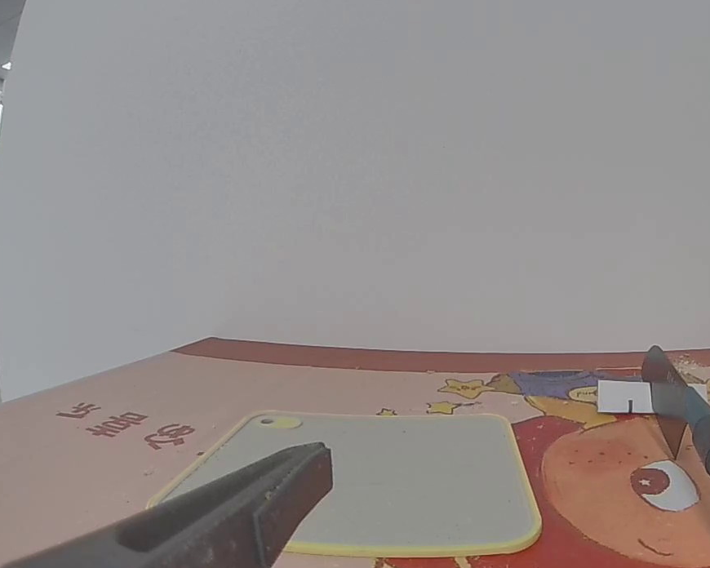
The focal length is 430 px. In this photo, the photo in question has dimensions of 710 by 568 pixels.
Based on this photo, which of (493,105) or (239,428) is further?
(493,105)

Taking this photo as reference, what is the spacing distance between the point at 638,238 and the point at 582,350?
0.197 meters

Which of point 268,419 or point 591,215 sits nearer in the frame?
point 268,419

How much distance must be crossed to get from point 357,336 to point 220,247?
29.3 centimetres

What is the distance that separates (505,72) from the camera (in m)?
0.581

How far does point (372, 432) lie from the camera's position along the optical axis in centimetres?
38.3

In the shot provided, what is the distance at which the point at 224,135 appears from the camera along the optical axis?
0.756 m

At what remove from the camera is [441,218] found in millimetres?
643

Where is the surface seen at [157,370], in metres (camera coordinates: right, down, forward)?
(-0.276, 0.119, 0.598)

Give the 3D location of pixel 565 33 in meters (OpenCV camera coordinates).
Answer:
(0.304, -0.395, 0.536)

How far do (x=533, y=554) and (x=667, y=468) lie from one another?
14.0cm

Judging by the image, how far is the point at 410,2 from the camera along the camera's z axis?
0.608 metres

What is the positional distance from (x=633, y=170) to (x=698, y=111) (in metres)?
0.156

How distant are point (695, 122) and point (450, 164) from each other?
1.325ft

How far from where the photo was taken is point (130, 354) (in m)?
0.888

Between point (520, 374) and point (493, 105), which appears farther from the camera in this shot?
point (493, 105)

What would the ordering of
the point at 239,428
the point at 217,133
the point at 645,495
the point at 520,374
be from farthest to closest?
the point at 217,133 > the point at 520,374 > the point at 239,428 > the point at 645,495

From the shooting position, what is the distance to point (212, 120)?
2.494 ft

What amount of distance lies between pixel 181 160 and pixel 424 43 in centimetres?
48.8

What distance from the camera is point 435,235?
64.9cm

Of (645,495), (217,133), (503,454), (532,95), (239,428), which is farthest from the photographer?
(217,133)

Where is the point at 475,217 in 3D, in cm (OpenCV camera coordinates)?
(17.9, -10.1, 62.4)

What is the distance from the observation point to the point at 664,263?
52.5cm
